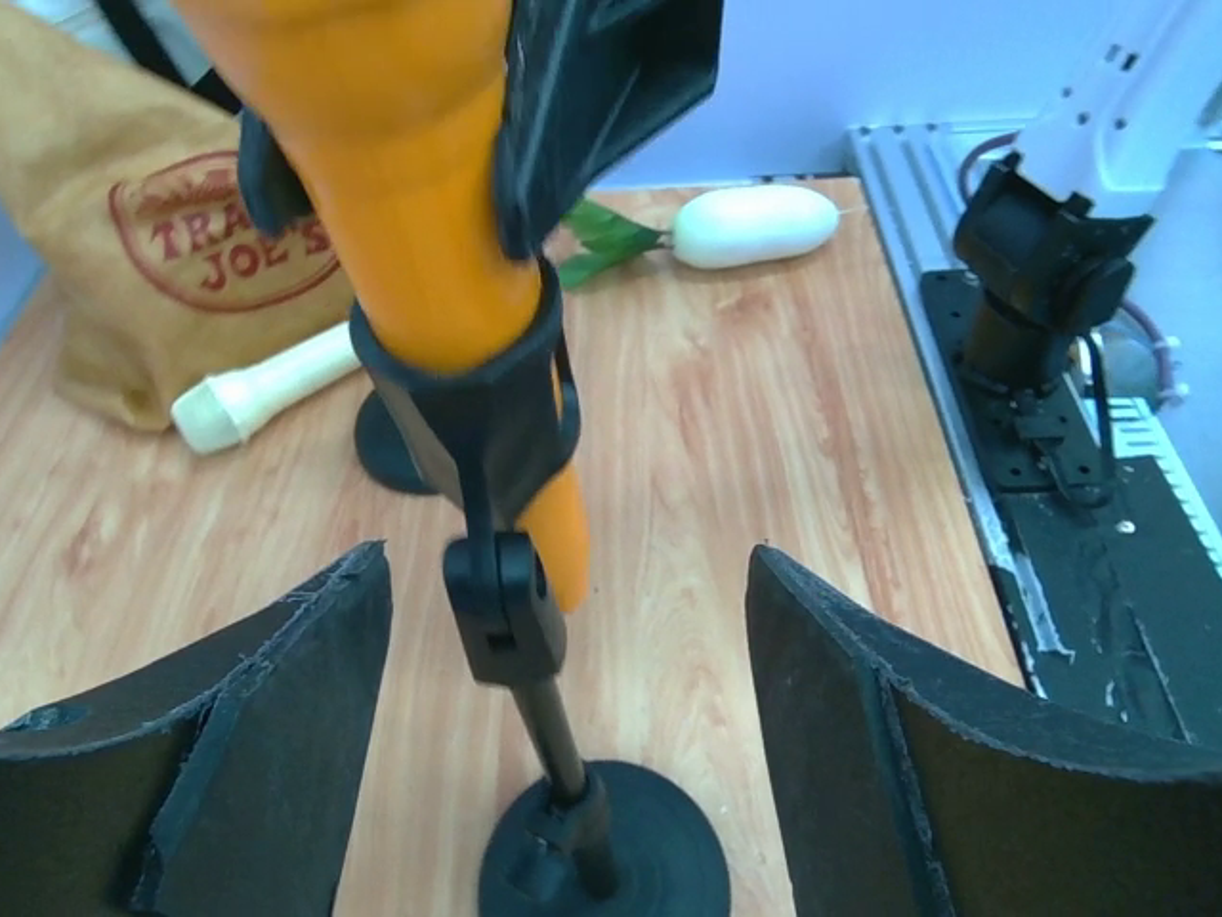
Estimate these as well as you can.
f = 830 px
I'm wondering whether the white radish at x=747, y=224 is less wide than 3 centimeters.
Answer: no
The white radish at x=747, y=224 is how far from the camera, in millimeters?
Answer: 616 millimeters
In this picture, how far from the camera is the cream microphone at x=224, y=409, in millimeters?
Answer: 537 millimeters
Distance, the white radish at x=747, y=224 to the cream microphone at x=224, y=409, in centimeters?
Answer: 39.4 centimeters
